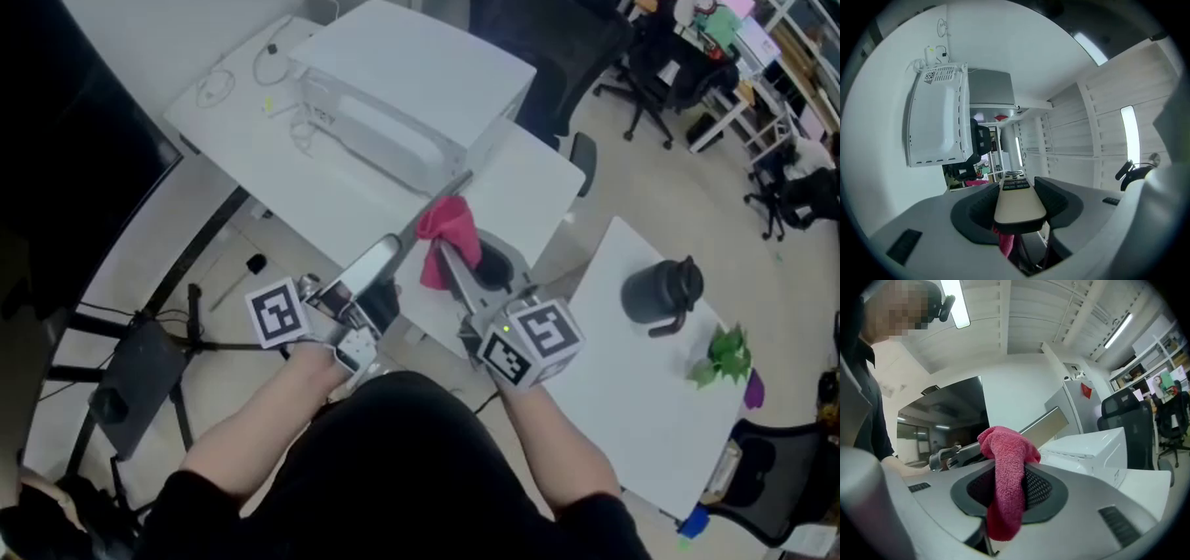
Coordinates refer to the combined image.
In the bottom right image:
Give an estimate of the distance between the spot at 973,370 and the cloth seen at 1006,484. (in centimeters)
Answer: 174.9
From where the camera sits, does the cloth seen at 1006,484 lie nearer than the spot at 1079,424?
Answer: yes
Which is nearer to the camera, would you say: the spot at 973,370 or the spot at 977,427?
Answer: spot at 977,427
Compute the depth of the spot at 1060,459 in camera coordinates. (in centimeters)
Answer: 33.7
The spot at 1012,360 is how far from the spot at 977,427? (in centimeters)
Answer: 151.1
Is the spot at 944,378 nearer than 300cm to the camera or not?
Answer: yes
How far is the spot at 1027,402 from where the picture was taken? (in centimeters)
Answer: 127.4
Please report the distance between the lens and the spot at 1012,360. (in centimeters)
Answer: 144.6
